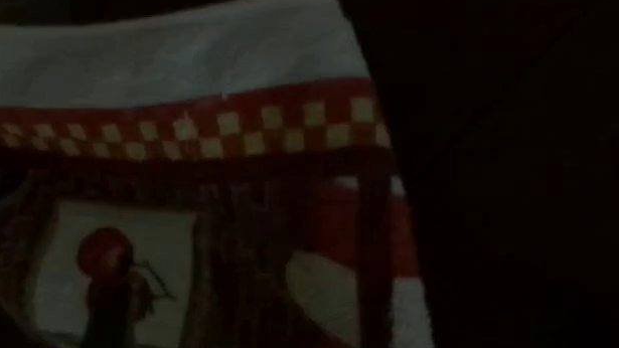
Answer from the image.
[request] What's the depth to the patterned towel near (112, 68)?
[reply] 23.4 centimeters.
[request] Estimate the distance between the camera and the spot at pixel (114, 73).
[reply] 23.5 centimeters.
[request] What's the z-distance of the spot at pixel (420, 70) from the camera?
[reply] 21.8 centimeters.
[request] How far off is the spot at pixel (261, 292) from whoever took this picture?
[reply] 22.4 centimeters.
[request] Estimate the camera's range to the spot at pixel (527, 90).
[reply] 20.5 centimeters.
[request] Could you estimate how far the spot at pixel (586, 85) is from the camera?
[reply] 19.9 centimeters.
